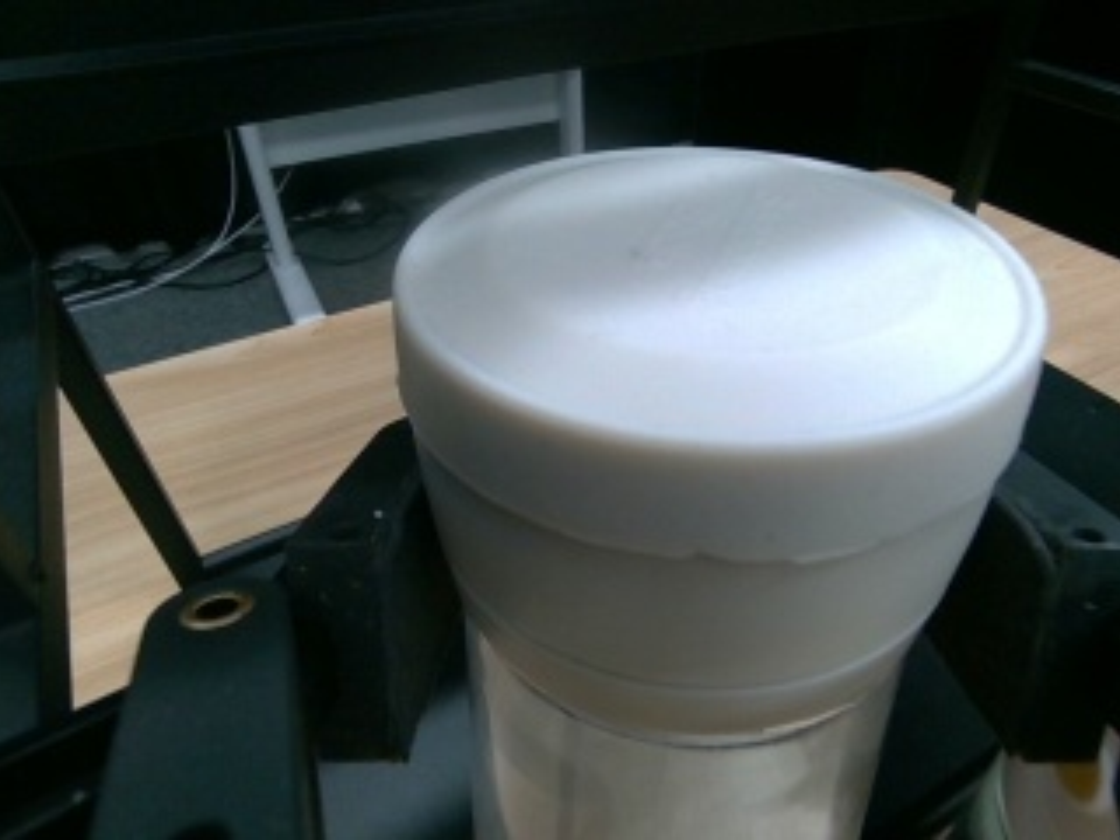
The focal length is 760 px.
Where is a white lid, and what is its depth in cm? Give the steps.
Location: (722, 334)
Opposite edges: (400, 335), (1032, 372)
Apparent size = sqrt((1032 - 400)**2 + (372 - 335)**2) = 633 px
Actual size ~ 4.1 cm
Depth = focal length * actual size / apparent size = 760 * 4.1 / 633 = 4.9 cm
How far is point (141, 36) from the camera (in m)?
0.175
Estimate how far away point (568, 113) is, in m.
1.810
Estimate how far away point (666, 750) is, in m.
0.063
